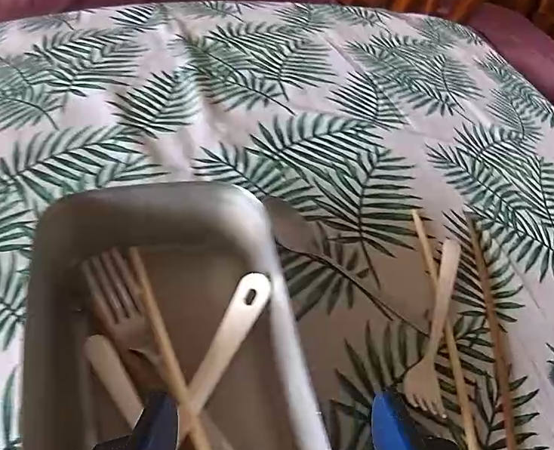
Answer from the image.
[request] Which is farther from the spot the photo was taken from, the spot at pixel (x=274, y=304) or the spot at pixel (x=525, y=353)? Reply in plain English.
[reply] The spot at pixel (x=525, y=353) is the more distant one.
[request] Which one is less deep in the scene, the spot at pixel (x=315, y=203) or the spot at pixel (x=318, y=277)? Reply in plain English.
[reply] It looks like the spot at pixel (x=318, y=277) is nearer.
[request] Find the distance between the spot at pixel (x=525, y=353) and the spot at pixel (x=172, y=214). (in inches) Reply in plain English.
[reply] Best guess: 9.5 inches.
